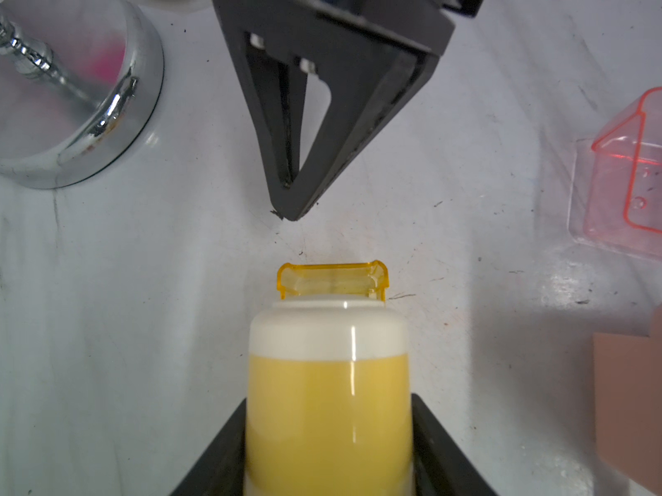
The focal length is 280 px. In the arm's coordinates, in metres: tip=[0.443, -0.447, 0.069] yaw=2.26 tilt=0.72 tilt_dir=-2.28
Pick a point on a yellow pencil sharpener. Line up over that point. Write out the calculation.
Yellow pencil sharpener: at (327, 352)
Where the gripper would land: (315, 405)
Error right in the picture ~ 0.009 m
Error up in the picture ~ 0.020 m
Picture right, in the arm's axes = (cos(yaw), sin(yaw)) = (cos(2.26), sin(2.26)) = (-0.636, 0.772)
Picture up, in the arm's axes = (-sin(yaw), cos(yaw)) = (-0.772, -0.636)
Move = error right * picture right + error up * picture up = 0.009 * (-0.636, 0.772) + 0.020 * (-0.772, -0.636) = (-0.021, -0.006) m
Target = tip + move = (0.443, -0.447) + (-0.021, -0.006) = (0.422, -0.453) m
Length of the move = sqrt((-0.021)**2 + (-0.006)**2) = 0.022 m
Lined up to begin with (within 0.02 m)? 0.022 >= 0.02, so no
